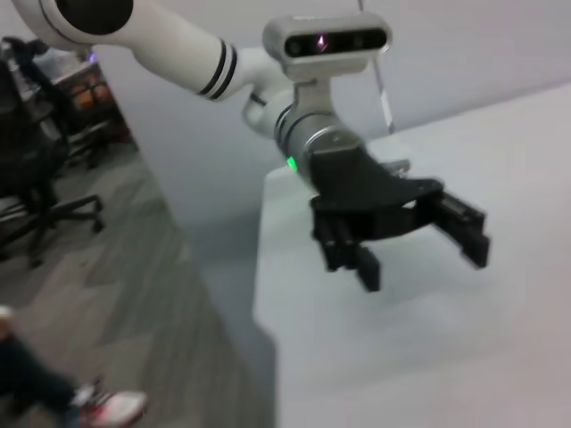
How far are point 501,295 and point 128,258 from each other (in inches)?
93.21

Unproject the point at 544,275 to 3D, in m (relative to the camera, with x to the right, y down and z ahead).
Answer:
(0.204, 0.049, 0.440)

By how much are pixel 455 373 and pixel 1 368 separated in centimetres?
136.9

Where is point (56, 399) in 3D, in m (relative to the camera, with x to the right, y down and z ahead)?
(-0.669, 0.527, 1.556)

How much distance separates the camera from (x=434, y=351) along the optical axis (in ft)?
1.323

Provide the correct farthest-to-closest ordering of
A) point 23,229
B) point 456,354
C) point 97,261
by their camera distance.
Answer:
1. point 23,229
2. point 97,261
3. point 456,354

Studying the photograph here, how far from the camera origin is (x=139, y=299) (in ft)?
7.212

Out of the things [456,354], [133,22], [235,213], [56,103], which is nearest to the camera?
[456,354]

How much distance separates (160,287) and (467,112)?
1.695m

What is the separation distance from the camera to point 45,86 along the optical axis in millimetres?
4079

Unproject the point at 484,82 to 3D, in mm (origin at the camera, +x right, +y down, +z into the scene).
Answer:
(286, -197, 805)

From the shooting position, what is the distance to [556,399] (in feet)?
1.105

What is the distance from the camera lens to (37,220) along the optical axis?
3.192 meters

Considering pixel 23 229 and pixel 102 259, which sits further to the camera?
pixel 23 229

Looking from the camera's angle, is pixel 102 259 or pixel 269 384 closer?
pixel 269 384

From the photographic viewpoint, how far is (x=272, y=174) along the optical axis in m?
0.836

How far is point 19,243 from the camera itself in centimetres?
325.6

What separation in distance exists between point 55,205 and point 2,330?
91.11 inches

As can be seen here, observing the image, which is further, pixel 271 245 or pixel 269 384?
pixel 269 384

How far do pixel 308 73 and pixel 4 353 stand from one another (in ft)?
4.268

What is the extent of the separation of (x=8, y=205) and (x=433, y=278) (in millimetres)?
3801

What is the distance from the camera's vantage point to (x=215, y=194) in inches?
35.16

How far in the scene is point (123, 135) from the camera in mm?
4684
